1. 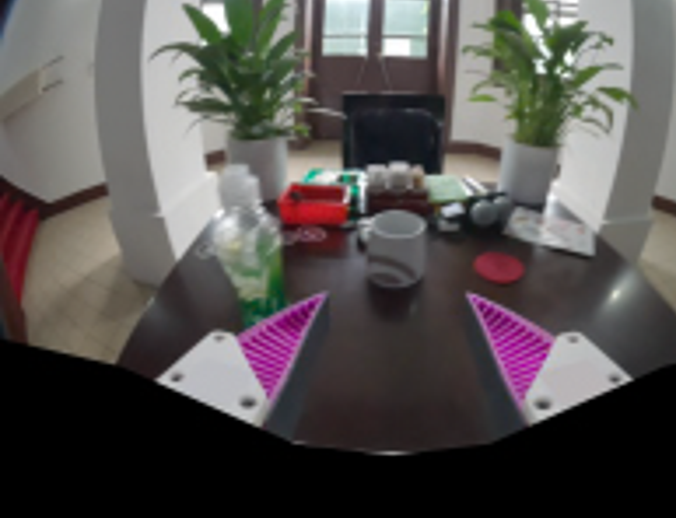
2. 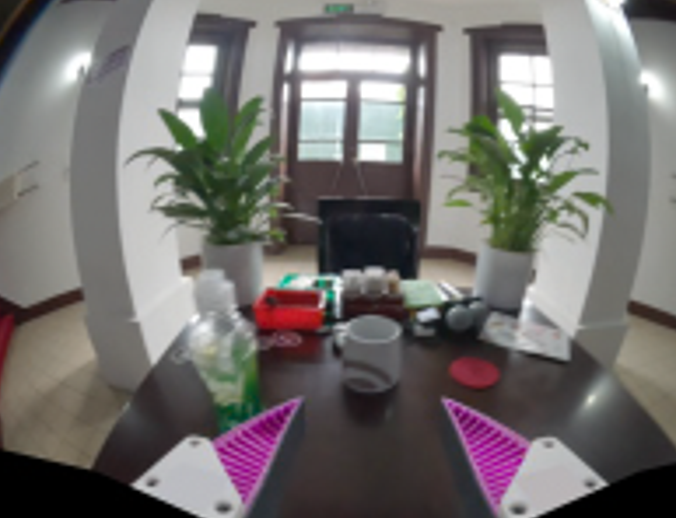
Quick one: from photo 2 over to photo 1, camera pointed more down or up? down
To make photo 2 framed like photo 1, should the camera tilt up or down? down
